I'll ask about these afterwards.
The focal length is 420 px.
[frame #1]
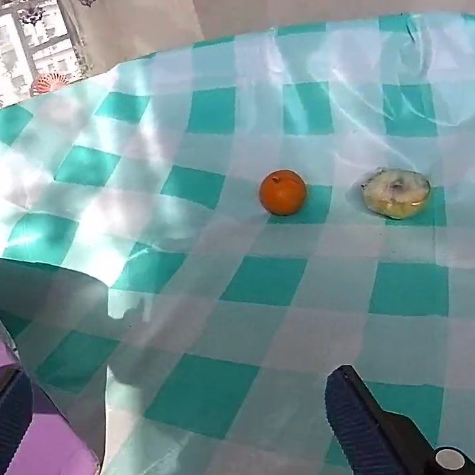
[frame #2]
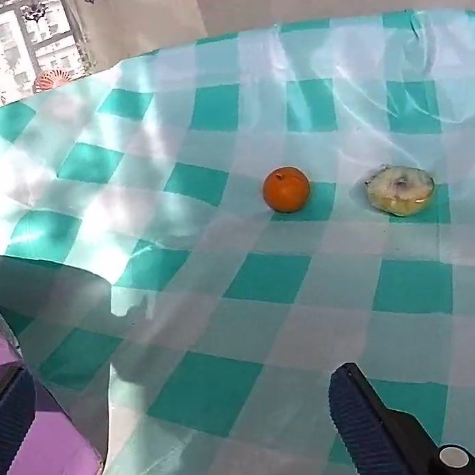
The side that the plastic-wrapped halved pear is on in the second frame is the right.
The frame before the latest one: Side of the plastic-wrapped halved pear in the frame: right.
